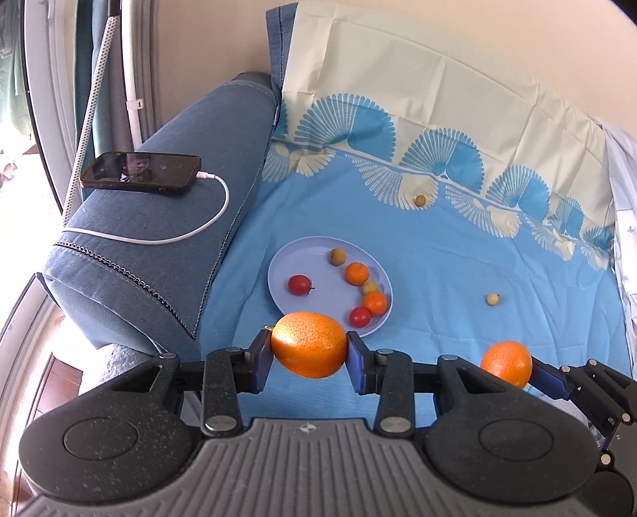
<question>What's the distance to the spot at pixel (430, 156) from the camera position in m?</question>
<answer>0.701</answer>
<question>How far from the spot at pixel (477, 136) is the spot at pixel (480, 240) in m?</question>
<answer>0.301</answer>
<question>Any idea how far the spot at pixel (237, 278) is from the spot at pixel (93, 277) in m?</question>
<answer>0.229</answer>
<question>Work out how far the spot at pixel (477, 136) is from the camera's viewpoint. In m, please.</question>
<answer>0.664</answer>
<question>When you look at this photo, can you tell me which of the two, the spot at pixel (237, 278) or the spot at pixel (93, 277), is positioned farther away from the camera that took it?</question>
<answer>spot at pixel (237, 278)</answer>
<question>Distance, the spot at pixel (430, 156) to the spot at pixel (297, 176) in m?</question>
<answer>0.371</answer>
